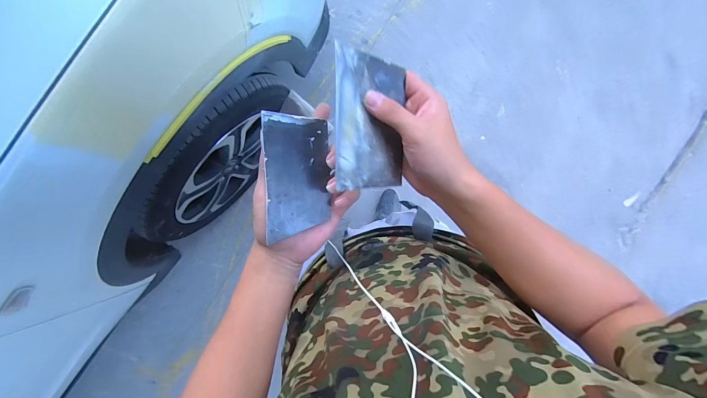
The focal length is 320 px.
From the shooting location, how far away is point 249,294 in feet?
1.102

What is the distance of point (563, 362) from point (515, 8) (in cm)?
145.8

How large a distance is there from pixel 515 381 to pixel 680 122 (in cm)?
168.9

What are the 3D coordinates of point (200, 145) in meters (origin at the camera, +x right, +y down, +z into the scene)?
(-0.376, -0.131, 0.778)

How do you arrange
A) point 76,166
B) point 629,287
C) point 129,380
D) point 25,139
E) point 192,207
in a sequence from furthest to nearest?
1. point 129,380
2. point 192,207
3. point 76,166
4. point 25,139
5. point 629,287

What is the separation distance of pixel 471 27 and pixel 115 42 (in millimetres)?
1235

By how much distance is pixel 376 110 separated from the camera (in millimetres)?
302

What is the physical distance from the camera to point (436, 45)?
1.285 metres

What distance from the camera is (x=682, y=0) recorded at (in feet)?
4.157

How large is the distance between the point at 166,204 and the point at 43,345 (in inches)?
17.34

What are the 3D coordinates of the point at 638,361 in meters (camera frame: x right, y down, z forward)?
(0.227, 0.129, 0.252)

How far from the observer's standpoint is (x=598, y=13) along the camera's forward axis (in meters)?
1.249

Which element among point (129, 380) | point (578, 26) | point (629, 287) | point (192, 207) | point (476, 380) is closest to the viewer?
point (476, 380)

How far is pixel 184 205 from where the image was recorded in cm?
93.2

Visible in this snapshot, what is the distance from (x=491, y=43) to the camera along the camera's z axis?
1.283 meters

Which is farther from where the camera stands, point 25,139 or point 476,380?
point 25,139

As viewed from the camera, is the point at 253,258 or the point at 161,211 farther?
the point at 161,211

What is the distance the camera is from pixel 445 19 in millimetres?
1268

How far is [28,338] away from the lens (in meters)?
0.711

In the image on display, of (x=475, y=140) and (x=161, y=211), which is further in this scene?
(x=475, y=140)

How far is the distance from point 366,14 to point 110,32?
3.449ft

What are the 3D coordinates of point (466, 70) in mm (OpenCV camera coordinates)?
(459, -522, 1290)

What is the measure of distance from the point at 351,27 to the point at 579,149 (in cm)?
105.9
